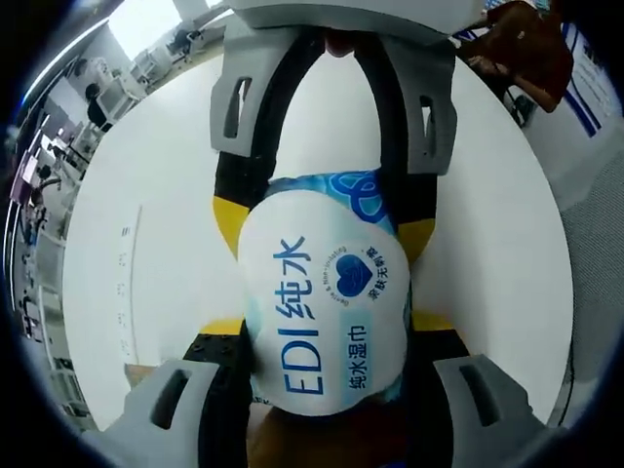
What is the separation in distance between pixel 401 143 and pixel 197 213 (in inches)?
7.65

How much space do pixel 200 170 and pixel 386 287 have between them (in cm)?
22.7

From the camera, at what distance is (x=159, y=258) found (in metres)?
0.175

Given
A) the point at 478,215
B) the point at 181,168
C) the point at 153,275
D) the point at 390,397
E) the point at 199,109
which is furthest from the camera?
the point at 199,109

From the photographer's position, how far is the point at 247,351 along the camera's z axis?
7.5cm

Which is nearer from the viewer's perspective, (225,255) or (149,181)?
(225,255)

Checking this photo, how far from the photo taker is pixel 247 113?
0.232 ft

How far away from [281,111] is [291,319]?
0.088 meters

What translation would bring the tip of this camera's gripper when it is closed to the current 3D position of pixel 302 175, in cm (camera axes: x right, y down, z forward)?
(-1.4, -9.7, 5.6)

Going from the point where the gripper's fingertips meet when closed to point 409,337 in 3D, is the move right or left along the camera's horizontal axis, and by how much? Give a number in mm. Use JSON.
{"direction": "right", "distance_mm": 42}

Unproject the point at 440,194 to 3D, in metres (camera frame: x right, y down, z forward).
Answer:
(0.105, -0.028, 0.159)

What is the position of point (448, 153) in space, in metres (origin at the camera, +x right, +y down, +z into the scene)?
(0.053, -0.031, 0.071)

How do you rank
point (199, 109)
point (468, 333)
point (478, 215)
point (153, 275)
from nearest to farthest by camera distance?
point (468, 333), point (478, 215), point (153, 275), point (199, 109)

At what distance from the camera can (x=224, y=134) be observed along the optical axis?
2.96 inches

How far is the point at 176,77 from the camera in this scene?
0.357 metres

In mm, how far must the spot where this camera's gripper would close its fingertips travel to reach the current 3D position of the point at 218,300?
91

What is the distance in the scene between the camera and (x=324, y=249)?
8.0cm

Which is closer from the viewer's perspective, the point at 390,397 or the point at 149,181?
the point at 390,397

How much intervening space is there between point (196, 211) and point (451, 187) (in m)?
0.250

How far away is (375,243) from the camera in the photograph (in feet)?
0.261

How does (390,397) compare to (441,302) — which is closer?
(390,397)

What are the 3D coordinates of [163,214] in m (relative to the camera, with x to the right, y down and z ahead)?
(-0.186, -0.014, 0.193)

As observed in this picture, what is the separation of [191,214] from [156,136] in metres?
0.228

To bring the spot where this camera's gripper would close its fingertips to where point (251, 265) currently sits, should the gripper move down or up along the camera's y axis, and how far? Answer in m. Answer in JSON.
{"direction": "up", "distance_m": 0.034}

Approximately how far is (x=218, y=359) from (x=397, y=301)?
0.073 m

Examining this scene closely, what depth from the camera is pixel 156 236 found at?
18.5cm

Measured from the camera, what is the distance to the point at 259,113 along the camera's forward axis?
2.81 inches
